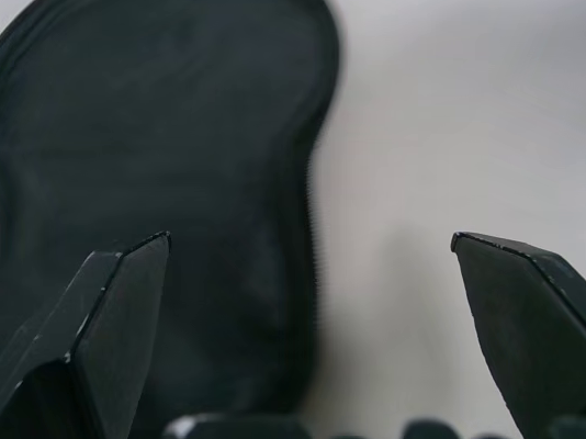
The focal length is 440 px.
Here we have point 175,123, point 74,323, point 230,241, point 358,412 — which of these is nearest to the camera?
point 74,323

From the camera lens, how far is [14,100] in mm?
212

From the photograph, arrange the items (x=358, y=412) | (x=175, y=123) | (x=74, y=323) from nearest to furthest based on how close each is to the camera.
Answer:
(x=74, y=323) < (x=358, y=412) < (x=175, y=123)

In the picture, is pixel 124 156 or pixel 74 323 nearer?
pixel 74 323

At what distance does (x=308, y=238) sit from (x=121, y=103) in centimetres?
11.8

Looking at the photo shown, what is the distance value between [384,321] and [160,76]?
0.159 metres

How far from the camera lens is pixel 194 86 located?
0.670 feet

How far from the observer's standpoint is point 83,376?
58mm

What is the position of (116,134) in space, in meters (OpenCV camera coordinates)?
(-0.081, -0.039, 0.194)

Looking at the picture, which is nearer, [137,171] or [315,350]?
[315,350]

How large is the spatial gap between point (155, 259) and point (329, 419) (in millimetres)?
72

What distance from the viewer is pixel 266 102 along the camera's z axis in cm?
19.3

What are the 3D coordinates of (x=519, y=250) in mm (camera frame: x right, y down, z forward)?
(42, 6, 81)

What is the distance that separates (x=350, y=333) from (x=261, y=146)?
0.085 metres

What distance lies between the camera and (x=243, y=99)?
196 millimetres

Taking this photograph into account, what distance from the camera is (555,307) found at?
6.9 centimetres

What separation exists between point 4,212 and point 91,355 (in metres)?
0.153

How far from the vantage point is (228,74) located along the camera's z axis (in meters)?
0.206

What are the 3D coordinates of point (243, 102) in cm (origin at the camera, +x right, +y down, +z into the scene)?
(-2.3, -5.3, 19.4)

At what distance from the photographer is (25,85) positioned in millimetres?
218

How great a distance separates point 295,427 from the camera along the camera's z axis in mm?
55

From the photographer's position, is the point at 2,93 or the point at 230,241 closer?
the point at 230,241

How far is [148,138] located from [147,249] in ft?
0.377
